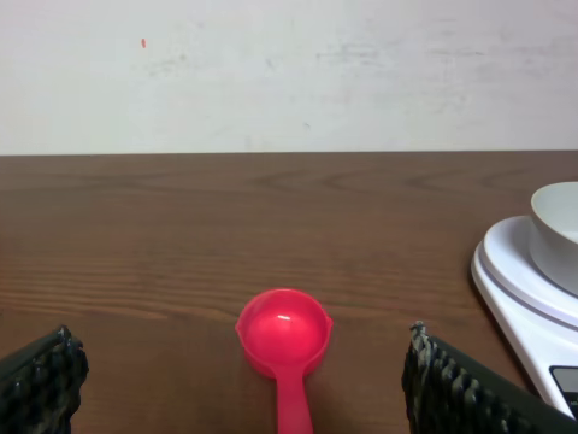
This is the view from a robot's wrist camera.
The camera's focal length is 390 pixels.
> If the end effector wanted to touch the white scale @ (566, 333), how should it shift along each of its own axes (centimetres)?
Right 21.8 cm, down 11.4 cm, forward 13.2 cm.
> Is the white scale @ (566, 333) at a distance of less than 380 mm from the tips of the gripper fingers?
Yes.
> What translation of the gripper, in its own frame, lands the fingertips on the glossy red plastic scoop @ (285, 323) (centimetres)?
Right 2.9 cm, down 12.6 cm, forward 15.6 cm.
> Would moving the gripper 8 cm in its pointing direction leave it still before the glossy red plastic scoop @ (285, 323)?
Yes.
